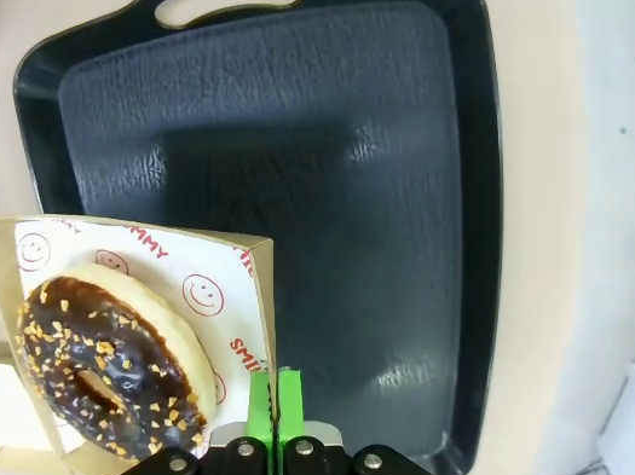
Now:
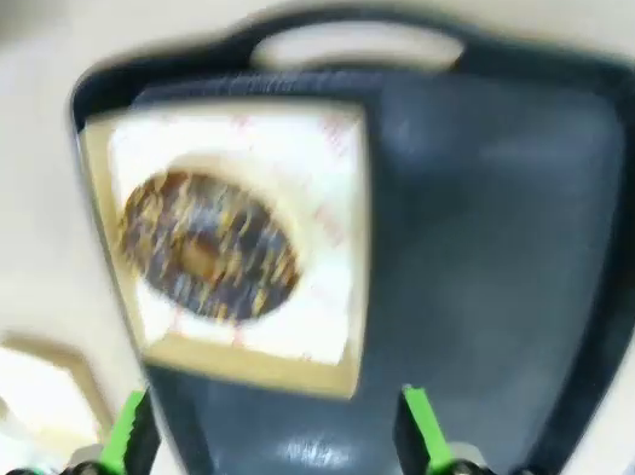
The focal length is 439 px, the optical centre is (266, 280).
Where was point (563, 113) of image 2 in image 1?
[389, 18]
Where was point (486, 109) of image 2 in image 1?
[329, 27]
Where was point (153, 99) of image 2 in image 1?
[77, 72]
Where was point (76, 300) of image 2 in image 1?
hidden
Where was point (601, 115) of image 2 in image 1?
[421, 13]
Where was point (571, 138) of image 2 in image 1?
[400, 35]
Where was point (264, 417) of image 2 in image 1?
hidden
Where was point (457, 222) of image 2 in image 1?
[327, 118]
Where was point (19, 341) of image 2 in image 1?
out of view
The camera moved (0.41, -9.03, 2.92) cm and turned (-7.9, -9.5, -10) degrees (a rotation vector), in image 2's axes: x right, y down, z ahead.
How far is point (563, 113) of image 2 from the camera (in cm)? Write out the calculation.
Same point in image 1: (389, 18)
Lens distortion: too large to triangulate
Estimated depth: about 15.0 cm
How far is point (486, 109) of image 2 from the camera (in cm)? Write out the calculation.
Same point in image 1: (329, 27)
Lens distortion: too large to triangulate
Estimated depth: about 16.2 cm
